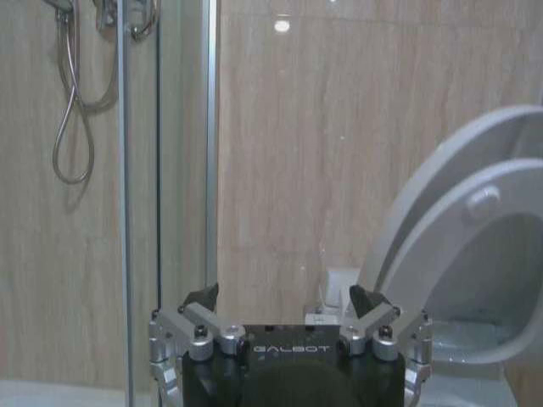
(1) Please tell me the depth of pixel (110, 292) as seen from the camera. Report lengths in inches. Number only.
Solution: 40
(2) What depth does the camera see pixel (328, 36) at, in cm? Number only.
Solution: 91
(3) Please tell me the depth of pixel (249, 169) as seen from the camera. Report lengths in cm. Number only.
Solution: 97
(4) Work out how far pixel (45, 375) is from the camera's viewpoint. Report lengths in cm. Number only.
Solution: 103
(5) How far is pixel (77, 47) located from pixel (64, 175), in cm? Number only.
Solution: 34
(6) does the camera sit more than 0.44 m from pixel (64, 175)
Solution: Yes.
